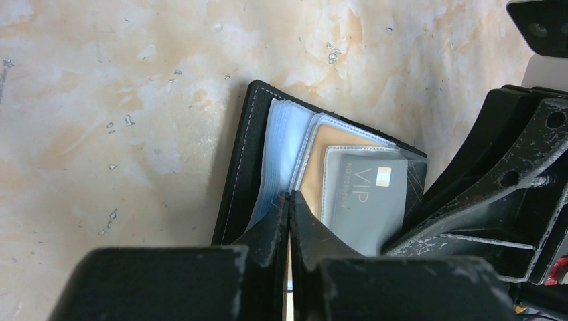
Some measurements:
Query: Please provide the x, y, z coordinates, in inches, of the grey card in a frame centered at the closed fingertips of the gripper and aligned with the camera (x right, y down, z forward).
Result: [1.8, 0.5, 0.6]
